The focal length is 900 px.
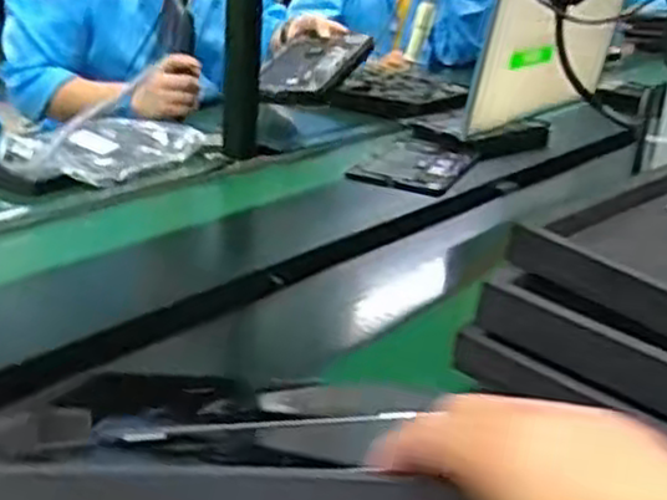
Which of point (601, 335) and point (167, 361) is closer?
point (601, 335)

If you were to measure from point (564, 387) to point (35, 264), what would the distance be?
66.0 centimetres

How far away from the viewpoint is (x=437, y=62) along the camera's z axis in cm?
220.6

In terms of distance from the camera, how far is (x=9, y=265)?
105.7 centimetres

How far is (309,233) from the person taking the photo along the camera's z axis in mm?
1397

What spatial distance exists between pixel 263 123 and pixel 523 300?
1.161m

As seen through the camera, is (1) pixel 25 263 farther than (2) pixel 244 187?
No

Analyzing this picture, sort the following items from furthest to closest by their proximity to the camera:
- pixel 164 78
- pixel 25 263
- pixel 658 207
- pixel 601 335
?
1. pixel 164 78
2. pixel 25 263
3. pixel 658 207
4. pixel 601 335

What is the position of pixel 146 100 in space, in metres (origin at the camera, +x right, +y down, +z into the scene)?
(-0.307, -0.246, 1.496)

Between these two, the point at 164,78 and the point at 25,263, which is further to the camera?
the point at 164,78

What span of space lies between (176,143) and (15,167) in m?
0.235

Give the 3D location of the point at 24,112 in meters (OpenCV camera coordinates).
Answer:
(-0.525, -0.234, 1.559)

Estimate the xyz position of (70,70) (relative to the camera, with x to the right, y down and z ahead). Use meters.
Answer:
(-0.446, -0.305, 1.551)

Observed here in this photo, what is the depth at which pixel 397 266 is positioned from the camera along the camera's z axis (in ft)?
4.305

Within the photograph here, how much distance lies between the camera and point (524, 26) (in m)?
1.274

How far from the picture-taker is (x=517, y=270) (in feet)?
2.389

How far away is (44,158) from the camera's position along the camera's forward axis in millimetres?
1339

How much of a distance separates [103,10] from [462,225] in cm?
73.7

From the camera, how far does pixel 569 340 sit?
0.684 metres

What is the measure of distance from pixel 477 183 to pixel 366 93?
0.528 metres

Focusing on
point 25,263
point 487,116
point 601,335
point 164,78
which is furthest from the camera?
point 164,78

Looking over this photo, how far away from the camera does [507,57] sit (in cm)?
129.2

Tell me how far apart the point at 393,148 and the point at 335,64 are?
174mm
